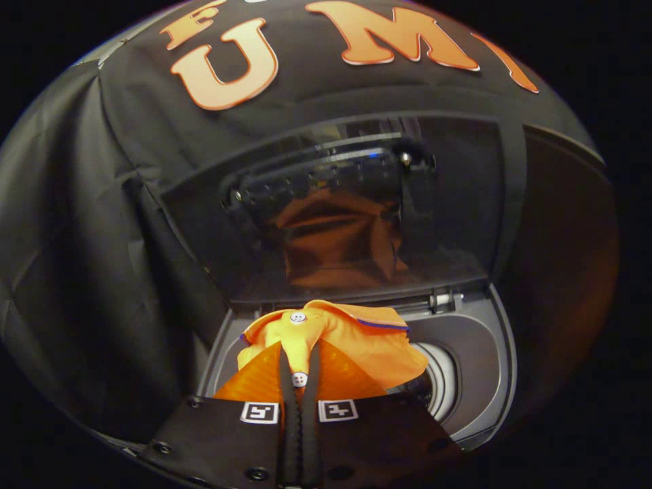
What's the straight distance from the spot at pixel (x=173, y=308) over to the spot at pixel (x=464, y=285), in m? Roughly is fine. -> It comes to 0.79 m.
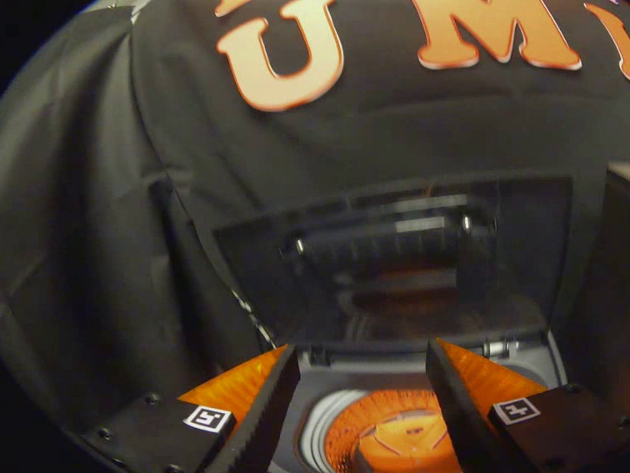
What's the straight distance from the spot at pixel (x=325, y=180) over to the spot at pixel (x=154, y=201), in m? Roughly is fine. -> It comes to 0.49 m.
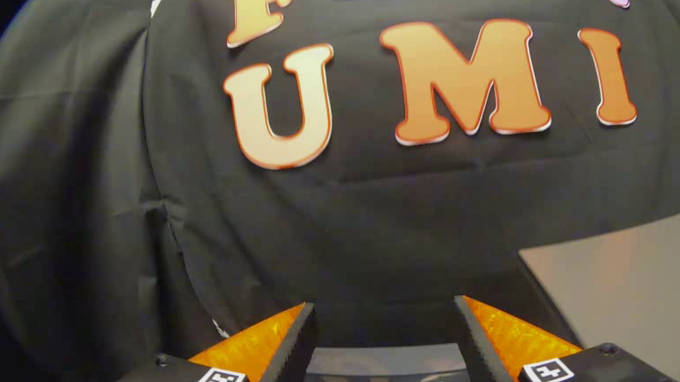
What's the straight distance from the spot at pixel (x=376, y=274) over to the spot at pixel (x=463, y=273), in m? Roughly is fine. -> It comes to 0.22 m.
